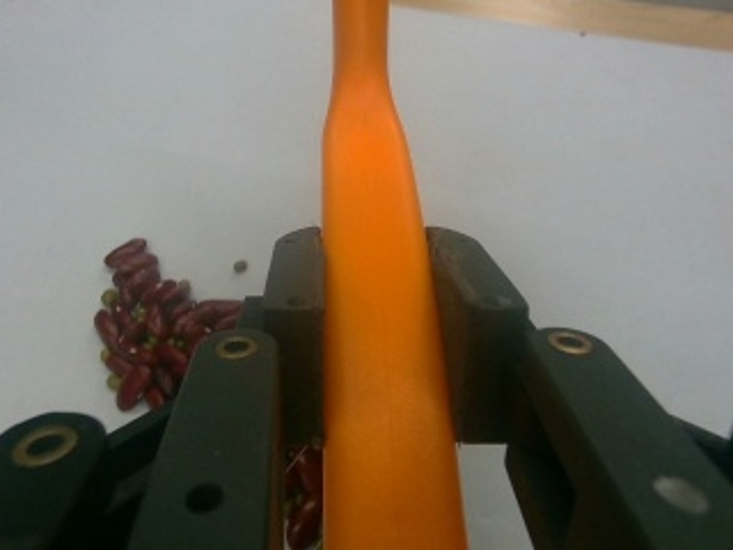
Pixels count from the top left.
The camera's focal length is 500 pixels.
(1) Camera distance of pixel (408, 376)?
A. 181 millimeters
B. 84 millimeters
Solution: B. 84 millimeters
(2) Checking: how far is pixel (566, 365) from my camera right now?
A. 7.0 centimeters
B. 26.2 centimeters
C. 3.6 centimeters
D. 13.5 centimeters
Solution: A. 7.0 centimeters
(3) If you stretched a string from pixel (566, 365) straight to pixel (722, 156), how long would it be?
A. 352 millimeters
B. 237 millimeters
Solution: B. 237 millimeters
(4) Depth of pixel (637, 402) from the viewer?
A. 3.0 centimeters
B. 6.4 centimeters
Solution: B. 6.4 centimeters
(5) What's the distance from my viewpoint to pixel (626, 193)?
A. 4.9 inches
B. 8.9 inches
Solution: B. 8.9 inches
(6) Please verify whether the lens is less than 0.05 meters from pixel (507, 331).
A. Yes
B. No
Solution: B. No
